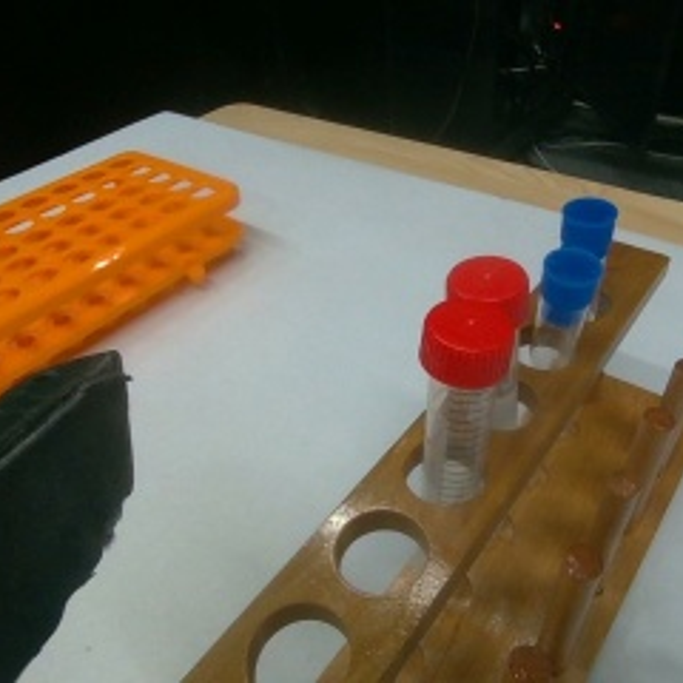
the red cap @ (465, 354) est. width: 1.9 centimeters
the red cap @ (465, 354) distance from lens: 13.4 centimeters
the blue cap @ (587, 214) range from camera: 18.9 centimeters
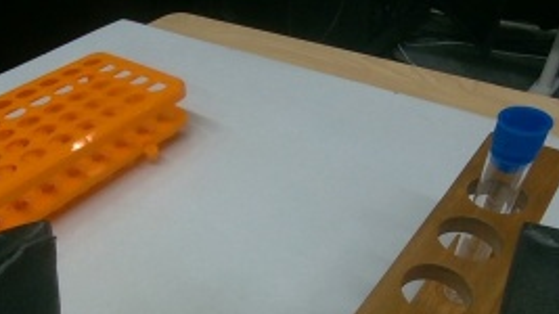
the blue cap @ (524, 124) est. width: 1.5 centimeters
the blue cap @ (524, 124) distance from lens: 15.1 centimeters
